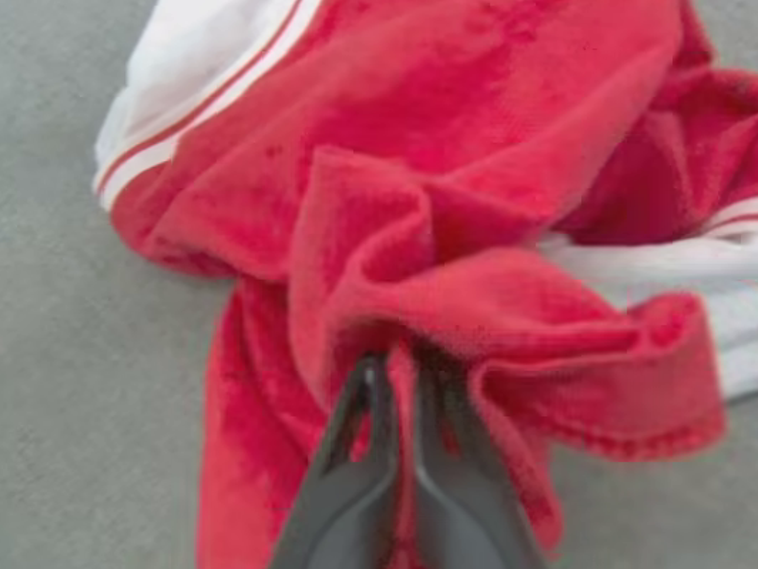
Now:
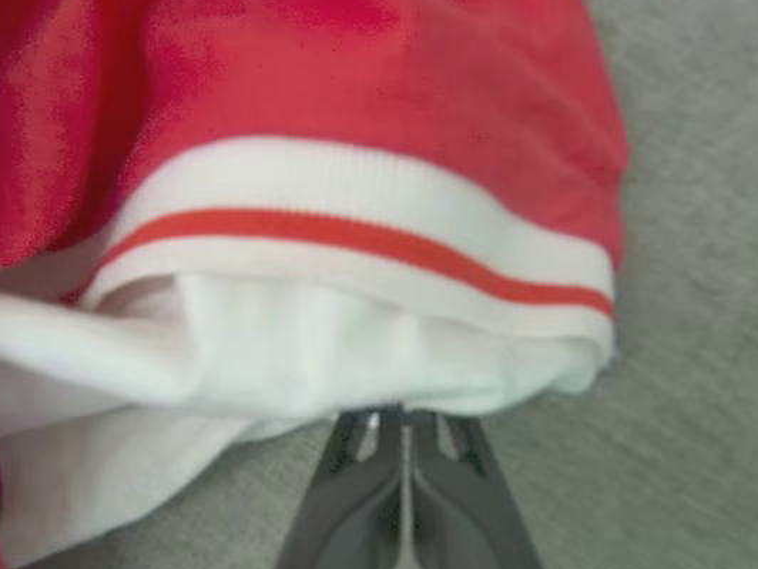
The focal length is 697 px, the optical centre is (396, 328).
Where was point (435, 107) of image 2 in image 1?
out of view
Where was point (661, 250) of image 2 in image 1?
out of view
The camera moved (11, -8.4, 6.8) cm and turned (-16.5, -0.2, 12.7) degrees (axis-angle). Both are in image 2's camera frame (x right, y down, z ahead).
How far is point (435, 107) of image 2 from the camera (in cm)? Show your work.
Same point in image 1: out of view, so can't triangulate
Depth by eye ≈ 9.0 cm
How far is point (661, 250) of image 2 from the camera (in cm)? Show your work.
Same point in image 1: out of view, so can't triangulate
Depth by eye ≈ 11.7 cm
